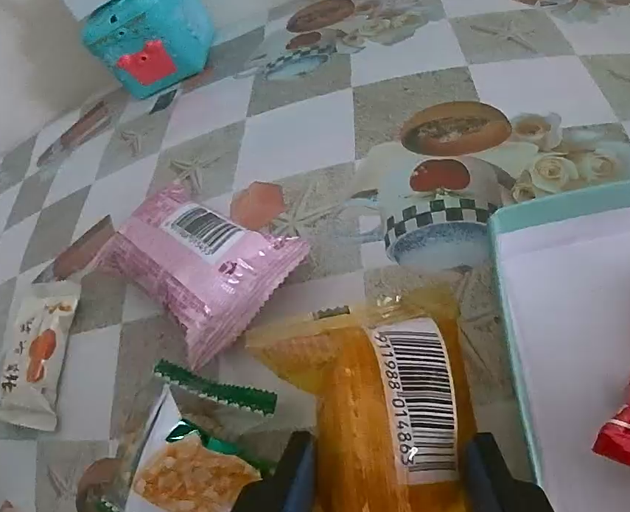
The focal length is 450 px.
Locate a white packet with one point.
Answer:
[36, 353]

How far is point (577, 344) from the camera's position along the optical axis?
13.5cm

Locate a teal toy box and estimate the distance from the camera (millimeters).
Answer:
[150, 33], 288 millimeters

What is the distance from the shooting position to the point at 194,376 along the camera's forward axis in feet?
0.604

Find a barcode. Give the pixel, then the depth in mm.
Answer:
(424, 401), 111 mm

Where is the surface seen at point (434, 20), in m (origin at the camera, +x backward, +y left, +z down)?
(-0.266, -0.072, -0.160)

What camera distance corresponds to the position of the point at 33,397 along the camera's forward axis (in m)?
0.203

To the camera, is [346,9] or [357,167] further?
[346,9]

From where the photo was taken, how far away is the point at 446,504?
0.096 meters

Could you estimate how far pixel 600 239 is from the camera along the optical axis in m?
0.149

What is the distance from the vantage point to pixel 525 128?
0.638ft

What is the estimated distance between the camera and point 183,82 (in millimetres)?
335

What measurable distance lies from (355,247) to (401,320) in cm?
6.7

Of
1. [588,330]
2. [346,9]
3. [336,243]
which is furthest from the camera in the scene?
[346,9]

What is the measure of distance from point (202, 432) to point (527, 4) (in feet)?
1.017

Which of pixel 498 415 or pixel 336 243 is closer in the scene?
pixel 498 415

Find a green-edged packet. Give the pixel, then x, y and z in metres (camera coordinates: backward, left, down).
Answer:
[187, 468], at (-0.119, 0.039, 0.060)

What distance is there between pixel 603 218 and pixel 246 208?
16.4 centimetres

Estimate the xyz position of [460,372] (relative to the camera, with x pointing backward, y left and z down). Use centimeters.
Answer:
(-12.0, -4.1, 3.2)

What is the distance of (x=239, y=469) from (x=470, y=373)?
85mm

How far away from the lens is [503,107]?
20.6cm

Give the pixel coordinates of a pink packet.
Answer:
(202, 269)
